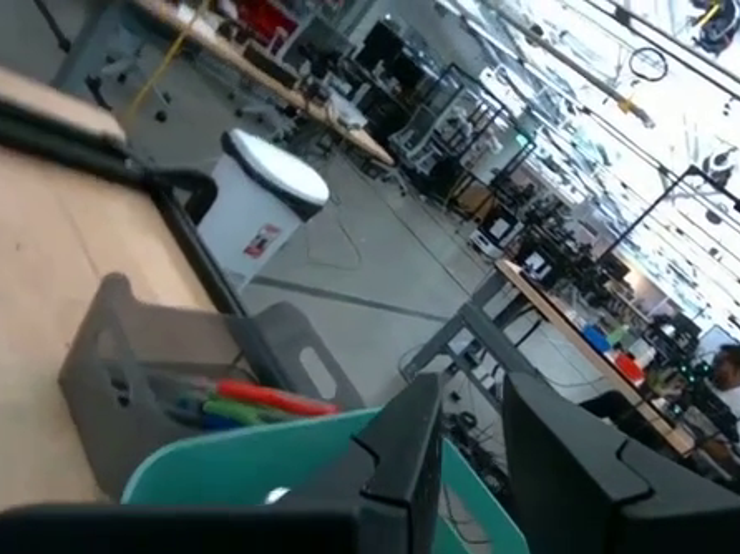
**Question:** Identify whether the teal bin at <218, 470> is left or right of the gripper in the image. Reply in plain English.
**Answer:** Aligning the TCP with the teal bin requires a shift to the left.

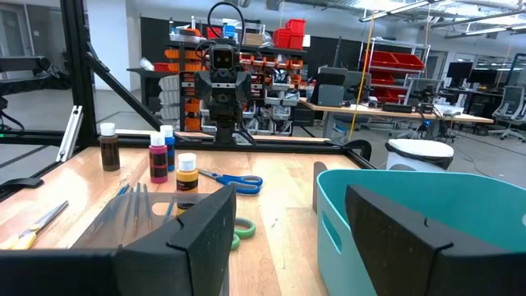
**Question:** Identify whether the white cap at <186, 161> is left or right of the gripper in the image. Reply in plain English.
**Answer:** Aligning the TCP with the white cap at <186, 161> requires a shift to the left.

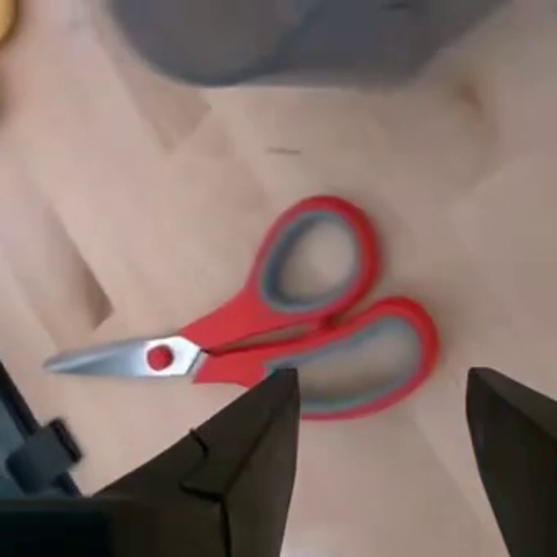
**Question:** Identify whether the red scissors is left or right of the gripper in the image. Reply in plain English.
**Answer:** Aligning the TCP with the red scissors requires a shift to the left.

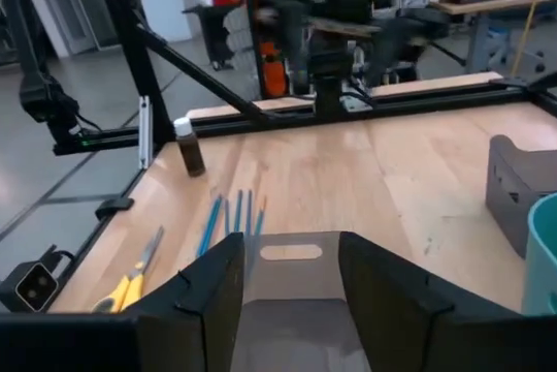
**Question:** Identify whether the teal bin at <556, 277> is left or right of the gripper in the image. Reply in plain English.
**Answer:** Aligning the TCP with the teal bin requires a shift to the right.

